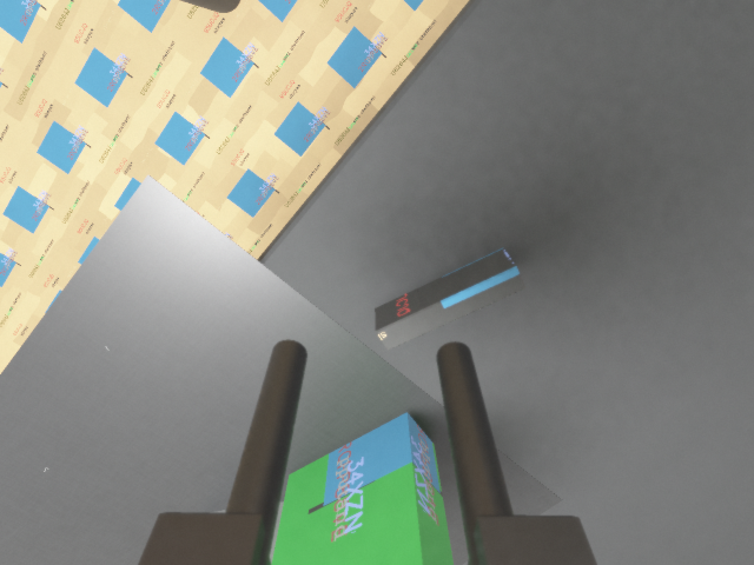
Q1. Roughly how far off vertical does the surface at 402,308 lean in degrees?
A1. 0°

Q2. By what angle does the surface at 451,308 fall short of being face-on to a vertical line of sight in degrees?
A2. 0°

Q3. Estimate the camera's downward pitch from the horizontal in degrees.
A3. 65°

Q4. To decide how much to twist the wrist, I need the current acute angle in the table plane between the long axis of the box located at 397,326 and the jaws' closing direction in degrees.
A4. 29°

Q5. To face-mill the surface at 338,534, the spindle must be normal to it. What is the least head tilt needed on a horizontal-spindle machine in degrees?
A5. 0°

